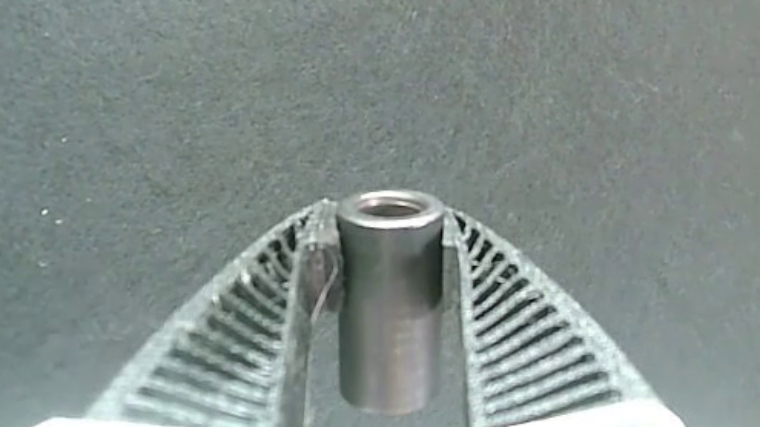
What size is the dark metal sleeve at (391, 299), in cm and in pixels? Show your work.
Physical size ≈ 4.1 cm
Endpoints: (391, 191), (391, 413)
Size in the image = 413 - 191 = 222 px
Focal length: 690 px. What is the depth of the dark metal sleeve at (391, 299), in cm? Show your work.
Distance = focal length * physical size / size in the image = 690 * 4.1 / 222 = 12.7 cm
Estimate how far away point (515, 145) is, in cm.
26.3
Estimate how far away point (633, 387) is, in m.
0.089
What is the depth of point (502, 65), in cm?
27.6
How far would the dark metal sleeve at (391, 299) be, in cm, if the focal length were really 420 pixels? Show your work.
Distance = focal length * physical size / size in the image = 420 * 4.1 / 222 = 7.8 cm
